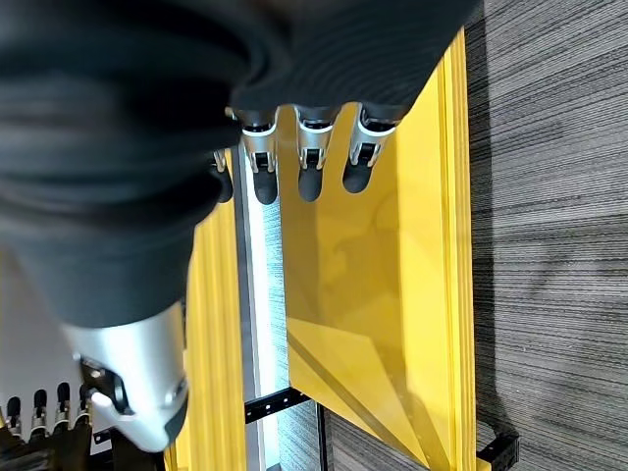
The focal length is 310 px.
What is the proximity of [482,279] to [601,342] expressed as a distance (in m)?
0.16

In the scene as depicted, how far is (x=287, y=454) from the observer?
3.281 feet

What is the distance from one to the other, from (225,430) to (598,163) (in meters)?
0.50

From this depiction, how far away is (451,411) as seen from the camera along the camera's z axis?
1.243 feet

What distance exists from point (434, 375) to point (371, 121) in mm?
378

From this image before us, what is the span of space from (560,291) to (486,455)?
252 millimetres

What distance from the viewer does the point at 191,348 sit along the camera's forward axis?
0.613 feet

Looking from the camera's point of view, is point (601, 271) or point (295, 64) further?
point (601, 271)

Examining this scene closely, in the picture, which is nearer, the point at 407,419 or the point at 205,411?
the point at 205,411

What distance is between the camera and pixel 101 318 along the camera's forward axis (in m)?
0.06

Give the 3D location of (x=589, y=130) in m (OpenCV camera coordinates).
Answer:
(0.358, -0.149, 0.375)

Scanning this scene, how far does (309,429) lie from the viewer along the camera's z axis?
0.89 meters

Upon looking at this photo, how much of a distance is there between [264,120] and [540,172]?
17.91 inches

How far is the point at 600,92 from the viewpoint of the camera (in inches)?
14.29

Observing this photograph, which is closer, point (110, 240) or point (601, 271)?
point (110, 240)

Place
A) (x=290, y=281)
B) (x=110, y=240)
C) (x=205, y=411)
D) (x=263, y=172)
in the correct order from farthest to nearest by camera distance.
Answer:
1. (x=290, y=281)
2. (x=205, y=411)
3. (x=263, y=172)
4. (x=110, y=240)

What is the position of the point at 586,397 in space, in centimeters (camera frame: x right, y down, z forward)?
(37.6, 19.3, 39.8)

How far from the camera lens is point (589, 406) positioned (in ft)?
1.30

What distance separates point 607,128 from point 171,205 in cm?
51.5

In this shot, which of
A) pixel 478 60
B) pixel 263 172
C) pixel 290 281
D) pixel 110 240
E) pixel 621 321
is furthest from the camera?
pixel 290 281

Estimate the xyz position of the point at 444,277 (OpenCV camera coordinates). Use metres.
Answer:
(0.175, 0.032, 0.369)

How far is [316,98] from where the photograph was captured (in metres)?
0.07

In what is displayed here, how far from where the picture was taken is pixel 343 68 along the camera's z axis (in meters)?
0.07
